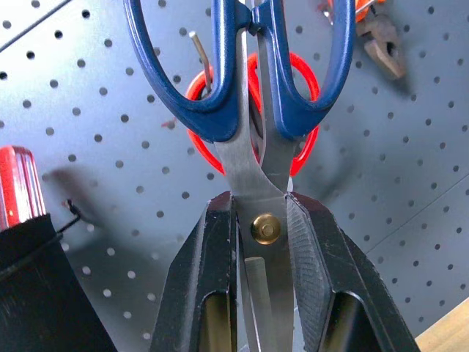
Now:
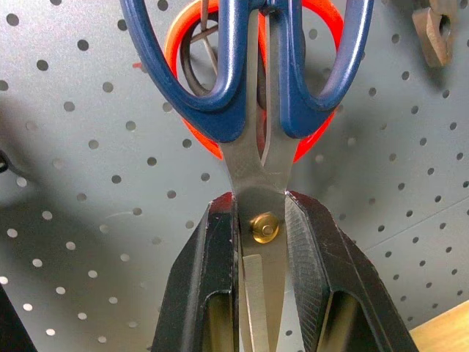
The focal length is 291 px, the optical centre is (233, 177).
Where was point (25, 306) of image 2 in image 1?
hidden
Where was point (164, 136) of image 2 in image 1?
[192, 174]
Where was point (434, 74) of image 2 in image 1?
[397, 85]
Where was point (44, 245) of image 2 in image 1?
[111, 277]
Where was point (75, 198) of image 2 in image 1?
[131, 234]
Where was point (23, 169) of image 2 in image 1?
[90, 217]
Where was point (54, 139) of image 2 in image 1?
[111, 191]
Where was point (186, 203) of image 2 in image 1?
hidden
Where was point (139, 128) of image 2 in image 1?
[172, 171]
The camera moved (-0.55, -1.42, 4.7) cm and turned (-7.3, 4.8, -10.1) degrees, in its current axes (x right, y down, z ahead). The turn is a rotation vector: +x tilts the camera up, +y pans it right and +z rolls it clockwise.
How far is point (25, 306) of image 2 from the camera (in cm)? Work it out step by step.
Same point in image 1: hidden, so can't triangulate
Depth ≈ 21.4 cm
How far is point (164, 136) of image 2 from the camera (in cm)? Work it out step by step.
Same point in image 1: (192, 174)
Lens distortion: small
Corrected for the turn = (192, 174) rotated by (7.3, -4.8, 10.1) degrees = (171, 127)
Shift in y = 127 - 136 = -9 px, too small to triangulate
Depth ≈ 18.9 cm
